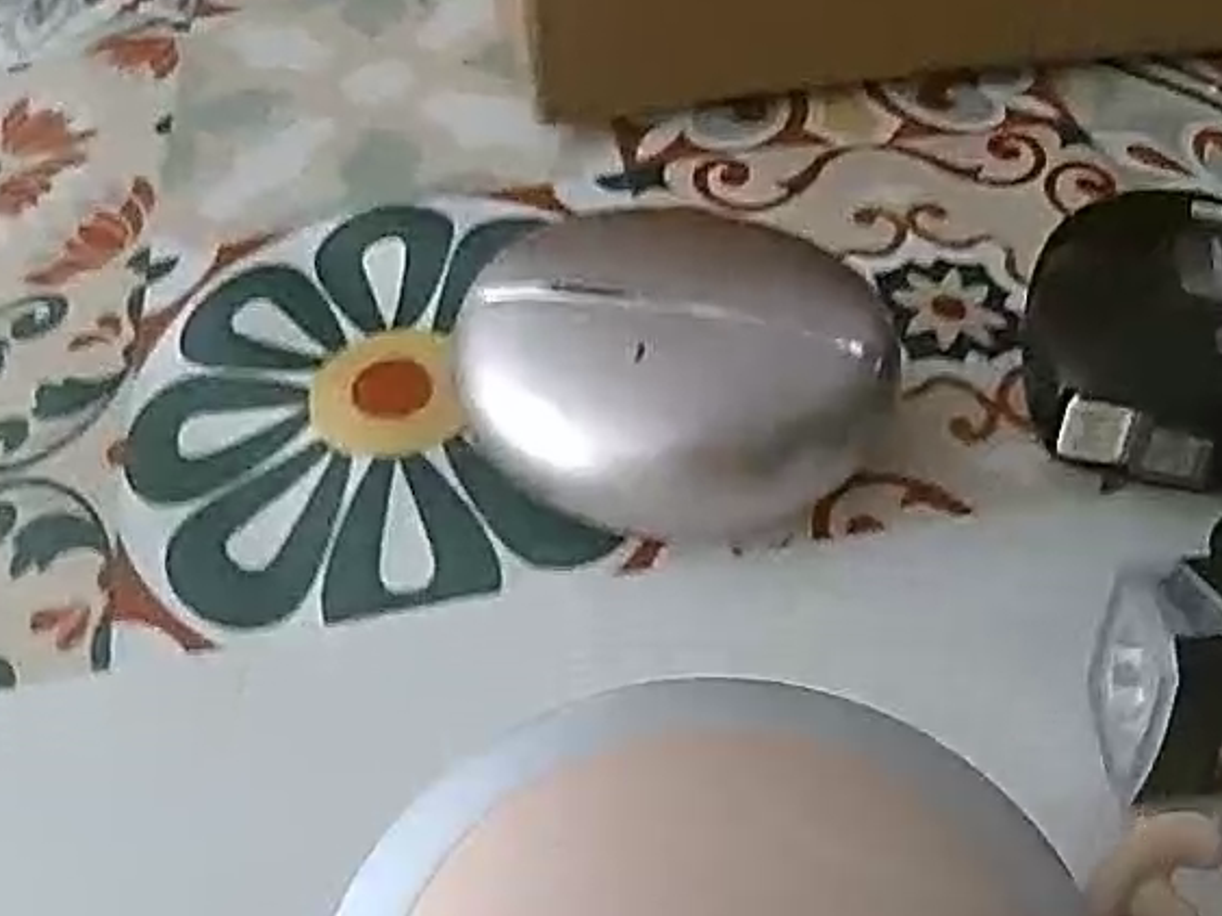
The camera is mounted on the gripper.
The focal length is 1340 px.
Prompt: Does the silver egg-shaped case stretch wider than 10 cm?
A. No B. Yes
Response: A

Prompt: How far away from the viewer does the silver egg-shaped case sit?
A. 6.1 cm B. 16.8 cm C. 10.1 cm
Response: B

